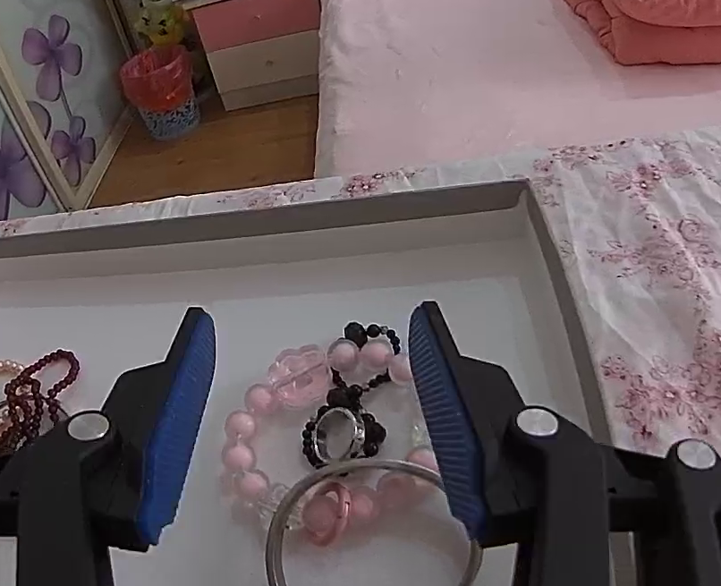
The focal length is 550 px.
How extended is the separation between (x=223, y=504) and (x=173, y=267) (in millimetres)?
131

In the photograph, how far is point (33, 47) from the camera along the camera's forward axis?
1365mm

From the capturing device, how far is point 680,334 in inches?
8.11

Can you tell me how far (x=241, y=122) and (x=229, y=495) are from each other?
180.8 cm

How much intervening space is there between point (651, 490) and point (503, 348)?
148 mm

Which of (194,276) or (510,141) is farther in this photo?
(510,141)

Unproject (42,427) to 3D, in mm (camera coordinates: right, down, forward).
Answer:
(-140, 68, 216)

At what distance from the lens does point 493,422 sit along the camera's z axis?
85mm

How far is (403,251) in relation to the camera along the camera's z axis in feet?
0.853

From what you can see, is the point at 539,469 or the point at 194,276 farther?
the point at 194,276

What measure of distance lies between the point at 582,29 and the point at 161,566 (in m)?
1.200

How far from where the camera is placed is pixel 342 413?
0.207 meters

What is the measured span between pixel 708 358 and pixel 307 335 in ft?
0.567

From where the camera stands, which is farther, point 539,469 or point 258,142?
point 258,142

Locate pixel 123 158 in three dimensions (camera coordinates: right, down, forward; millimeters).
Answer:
(-853, -462, 1819)

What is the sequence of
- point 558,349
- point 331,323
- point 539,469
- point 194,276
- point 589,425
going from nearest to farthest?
point 539,469, point 589,425, point 558,349, point 331,323, point 194,276

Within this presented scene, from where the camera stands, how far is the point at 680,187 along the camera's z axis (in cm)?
26.2

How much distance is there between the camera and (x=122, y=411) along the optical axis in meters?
0.084

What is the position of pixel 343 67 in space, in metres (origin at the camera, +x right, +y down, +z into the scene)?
(-0.032, -0.462, 1.072)

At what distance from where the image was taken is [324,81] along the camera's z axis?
1093mm

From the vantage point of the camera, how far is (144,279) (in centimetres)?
27.5

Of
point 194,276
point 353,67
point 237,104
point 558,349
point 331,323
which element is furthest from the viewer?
point 237,104

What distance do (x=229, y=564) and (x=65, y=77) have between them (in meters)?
1.844
